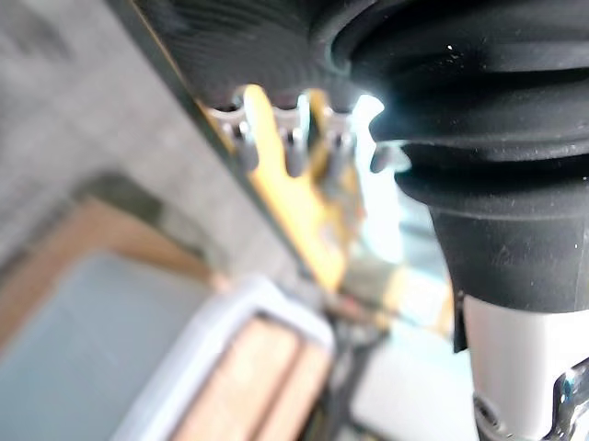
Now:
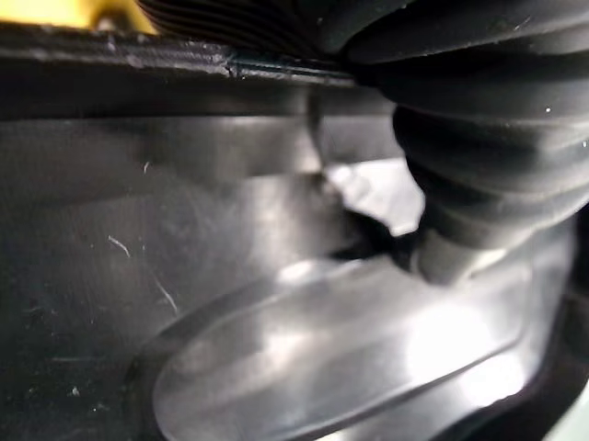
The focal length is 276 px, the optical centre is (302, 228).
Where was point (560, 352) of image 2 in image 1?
out of view
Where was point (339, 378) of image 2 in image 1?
out of view
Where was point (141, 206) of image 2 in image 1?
out of view
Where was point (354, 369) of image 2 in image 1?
out of view
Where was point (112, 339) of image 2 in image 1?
out of view
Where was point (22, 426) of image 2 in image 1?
out of view
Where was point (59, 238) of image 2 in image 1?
out of view
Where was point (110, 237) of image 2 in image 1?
out of view
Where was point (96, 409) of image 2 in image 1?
out of view
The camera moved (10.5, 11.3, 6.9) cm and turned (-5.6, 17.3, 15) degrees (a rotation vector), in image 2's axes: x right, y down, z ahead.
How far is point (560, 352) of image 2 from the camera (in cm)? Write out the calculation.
Match in image 1: out of view, so can't triangulate
Depth ≈ 18.8 cm
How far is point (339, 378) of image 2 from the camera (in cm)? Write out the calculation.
Match in image 1: out of view, so can't triangulate
Depth ≈ 12.3 cm
